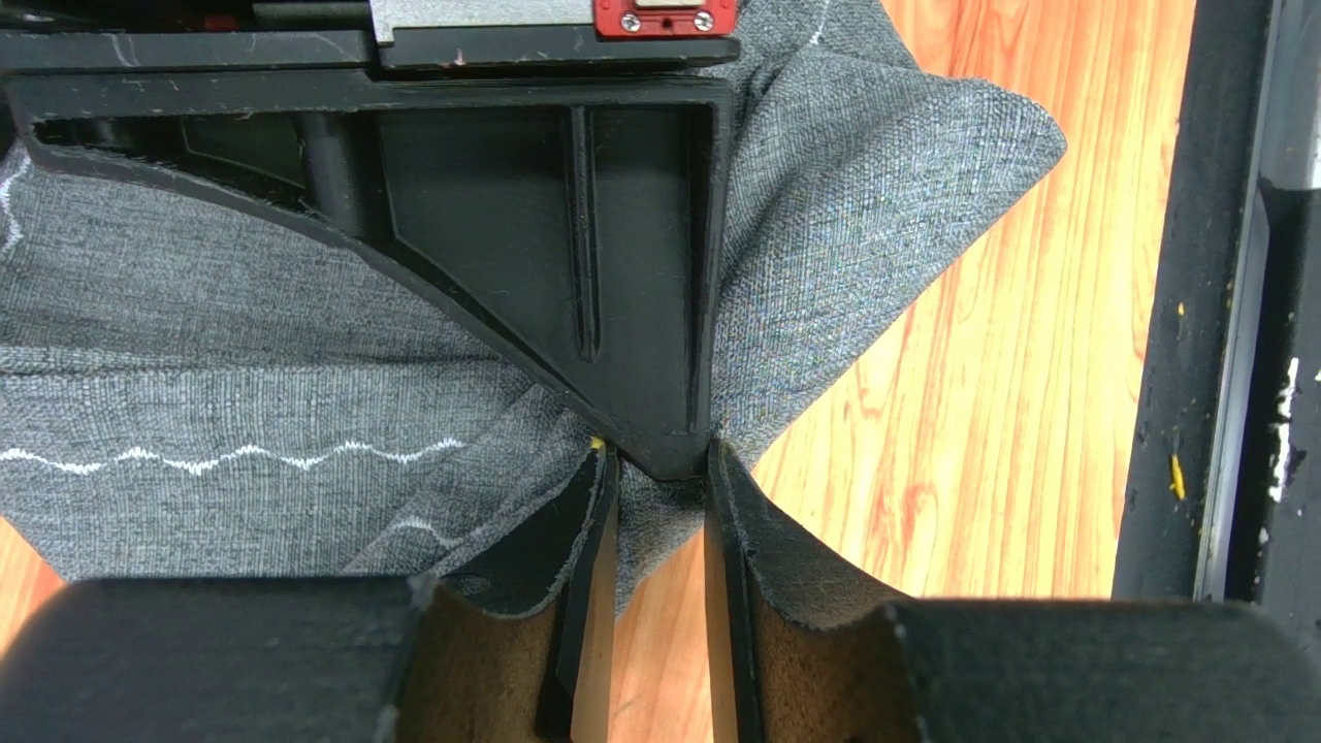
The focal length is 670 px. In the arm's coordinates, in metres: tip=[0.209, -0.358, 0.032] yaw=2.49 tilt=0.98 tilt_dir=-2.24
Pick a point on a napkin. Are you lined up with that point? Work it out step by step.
Napkin: at (233, 357)
Spot straight below the gripper: (666, 463)
Error right in the picture ≈ -0.108 m
Error up in the picture ≈ 0.025 m
Picture right, in the arm's axes = (cos(yaw), sin(yaw)) = (cos(2.49), sin(2.49)) = (-0.795, 0.606)
Picture up, in the arm's axes = (-sin(yaw), cos(yaw)) = (-0.606, -0.795)
Move = error right · picture right + error up · picture up = -0.108 · (-0.795, 0.606) + 0.025 · (-0.606, -0.795) = (0.071, -0.085) m
Goal = tip + move = (0.209, -0.358) + (0.071, -0.085) = (0.280, -0.443) m
Length of the move = √(0.071² + (-0.085)²) = 0.111 m
Lined up (within 0.02 m)? 0.111 ≥ 0.02, so no
